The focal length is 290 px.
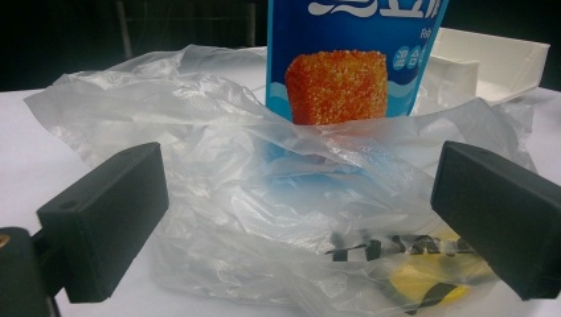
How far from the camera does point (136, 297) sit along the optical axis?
5.43 inches

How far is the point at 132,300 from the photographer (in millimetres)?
137

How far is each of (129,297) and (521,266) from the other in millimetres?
153

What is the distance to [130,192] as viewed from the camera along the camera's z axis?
6.6 cm

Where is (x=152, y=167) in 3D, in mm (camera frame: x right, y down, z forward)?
(-34, 2, 76)

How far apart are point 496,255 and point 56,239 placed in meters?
0.09

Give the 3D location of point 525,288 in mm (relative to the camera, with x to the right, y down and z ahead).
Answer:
(50, 26, 58)

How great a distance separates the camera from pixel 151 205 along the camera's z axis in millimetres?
76

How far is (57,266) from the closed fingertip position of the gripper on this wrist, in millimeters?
76

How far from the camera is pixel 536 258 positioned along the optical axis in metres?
0.06

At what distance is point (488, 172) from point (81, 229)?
8.6 centimetres

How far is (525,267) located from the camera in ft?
0.19

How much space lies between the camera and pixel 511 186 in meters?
0.06

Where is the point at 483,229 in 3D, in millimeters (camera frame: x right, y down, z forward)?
(48, 17, 67)

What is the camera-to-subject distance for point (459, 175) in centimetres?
7.3

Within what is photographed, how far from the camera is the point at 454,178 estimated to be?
0.245 feet

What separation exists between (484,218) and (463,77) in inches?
11.74

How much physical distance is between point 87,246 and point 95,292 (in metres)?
0.01

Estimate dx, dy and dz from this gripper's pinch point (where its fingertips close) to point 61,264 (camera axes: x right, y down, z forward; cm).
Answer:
(-4.5, 2.4, -5.5)
